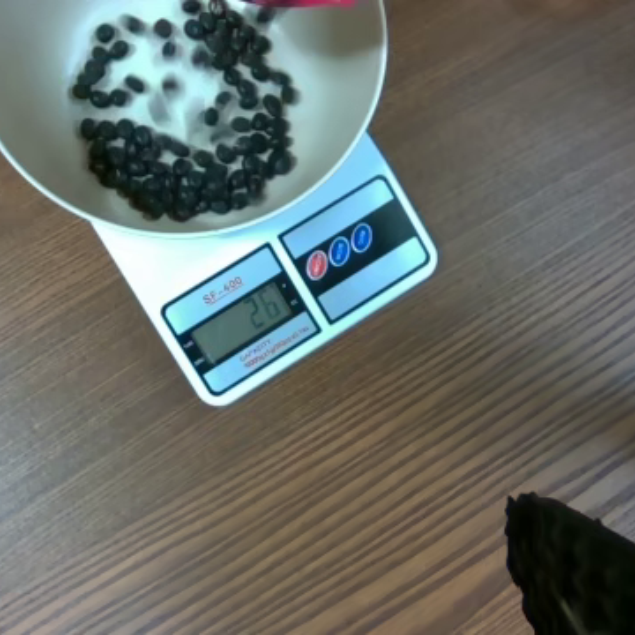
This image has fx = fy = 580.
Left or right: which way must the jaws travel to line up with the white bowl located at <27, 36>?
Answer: Left.
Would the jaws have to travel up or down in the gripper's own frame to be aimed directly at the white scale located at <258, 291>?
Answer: Down.
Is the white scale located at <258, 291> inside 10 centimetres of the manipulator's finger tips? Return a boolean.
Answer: False
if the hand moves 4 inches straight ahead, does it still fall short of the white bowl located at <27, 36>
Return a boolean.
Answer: True
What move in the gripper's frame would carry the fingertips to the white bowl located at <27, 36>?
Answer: Left by 10.3 centimetres; up by 7.4 centimetres; forward by 21.3 centimetres.
